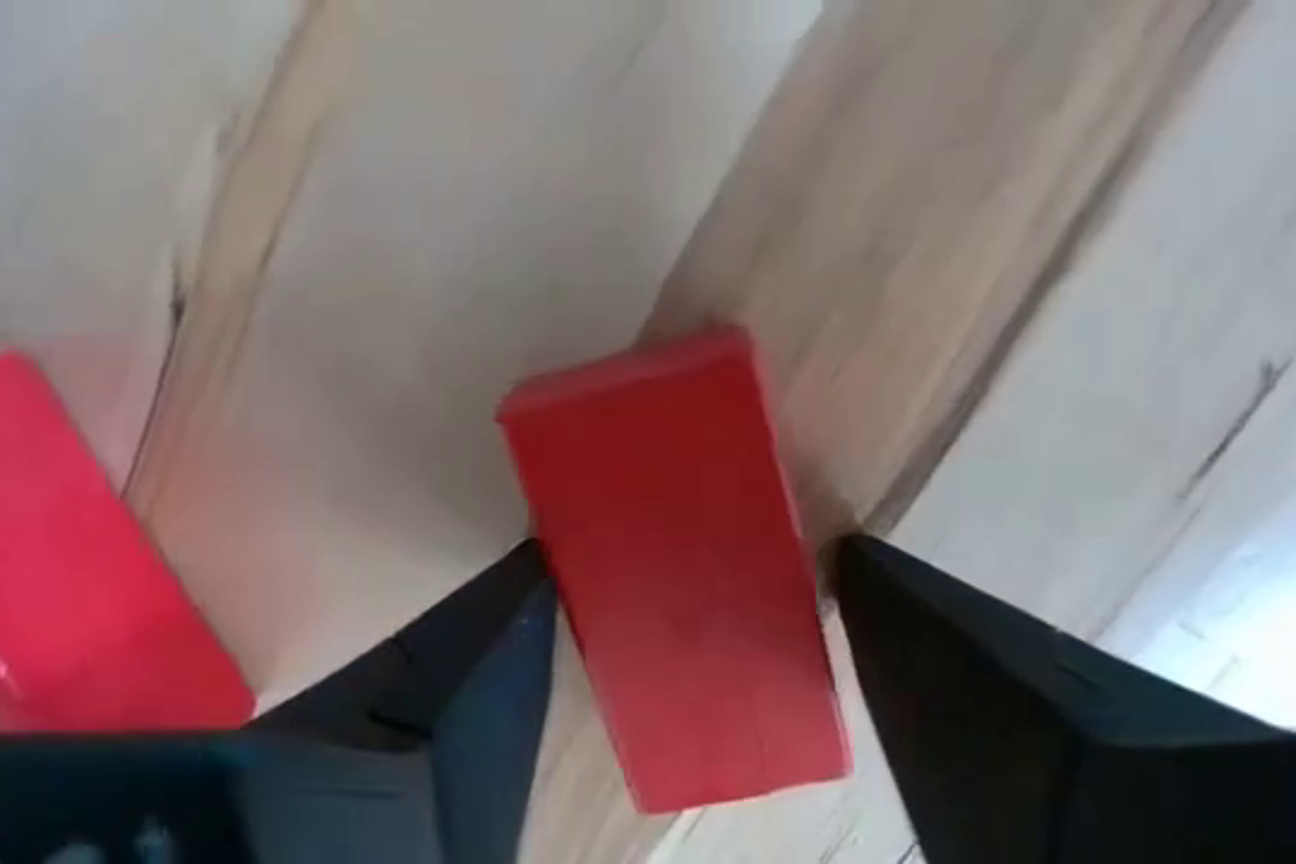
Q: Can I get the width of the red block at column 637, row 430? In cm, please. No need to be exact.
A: 3
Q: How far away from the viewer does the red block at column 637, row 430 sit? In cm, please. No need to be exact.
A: 9
